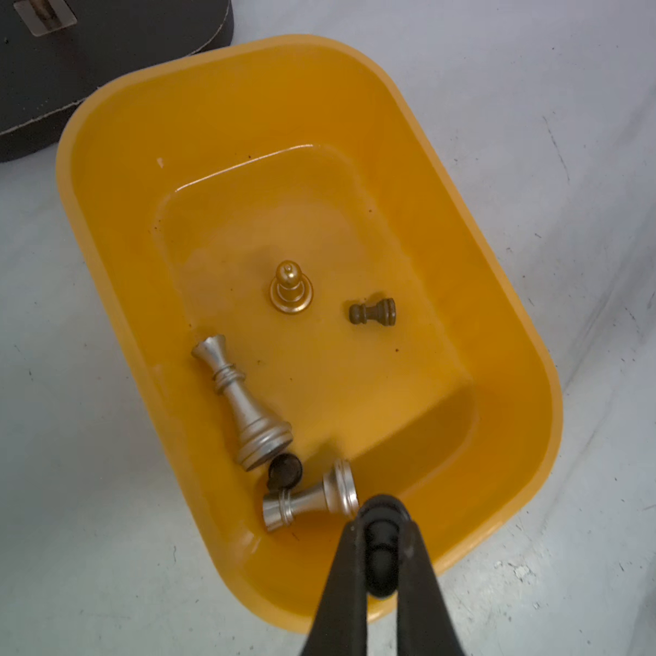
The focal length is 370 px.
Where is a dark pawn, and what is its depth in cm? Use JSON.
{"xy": [372, 312], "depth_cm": 21.7}
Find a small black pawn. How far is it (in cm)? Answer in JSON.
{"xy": [381, 559], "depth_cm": 8.6}
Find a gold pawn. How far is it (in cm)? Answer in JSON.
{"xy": [291, 289], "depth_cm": 20.1}
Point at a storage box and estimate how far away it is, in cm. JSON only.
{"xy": [104, 238], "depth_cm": 15.6}
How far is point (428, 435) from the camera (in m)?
0.216
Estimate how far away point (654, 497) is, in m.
0.240
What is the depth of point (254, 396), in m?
0.200
